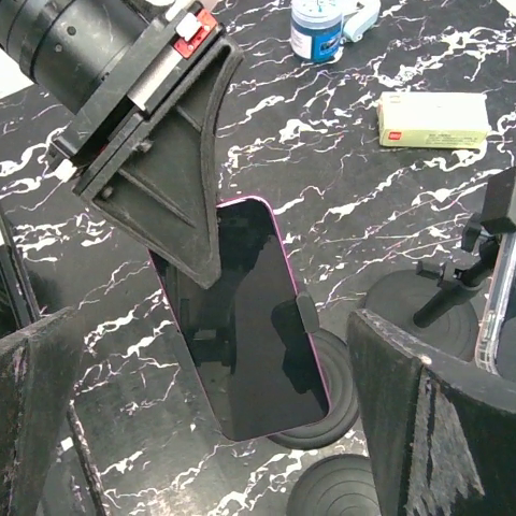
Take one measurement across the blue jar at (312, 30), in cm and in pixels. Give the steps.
Physical size: about 6.1 cm
Edges: (292, 30), (341, 31)
Size in the image = sqrt((341 - 292)^2 + (31 - 30)^2) = 49 px
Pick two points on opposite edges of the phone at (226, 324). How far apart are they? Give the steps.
Physical size: about 6.6 cm
Edges: (184, 337), (295, 305)
Size in the image = sqrt((295 - 184)^2 + (337 - 305)^2) = 116 px
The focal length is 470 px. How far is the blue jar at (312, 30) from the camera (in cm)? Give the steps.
Depth = focal length * physical size / size in the image = 470 * 6.1 / 49 = 58.5 cm
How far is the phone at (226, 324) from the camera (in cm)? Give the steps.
Depth = focal length * physical size / size in the image = 470 * 6.6 / 116 = 26.7 cm
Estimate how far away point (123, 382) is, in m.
0.461
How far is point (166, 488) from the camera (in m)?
0.419
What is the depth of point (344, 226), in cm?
50.9
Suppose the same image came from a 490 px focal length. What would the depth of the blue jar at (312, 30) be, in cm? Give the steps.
Depth = focal length * physical size / size in the image = 490 * 6.1 / 49 = 61.0 cm
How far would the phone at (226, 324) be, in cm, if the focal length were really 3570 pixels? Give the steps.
Depth = focal length * physical size / size in the image = 3570 * 6.6 / 116 = 203.1 cm
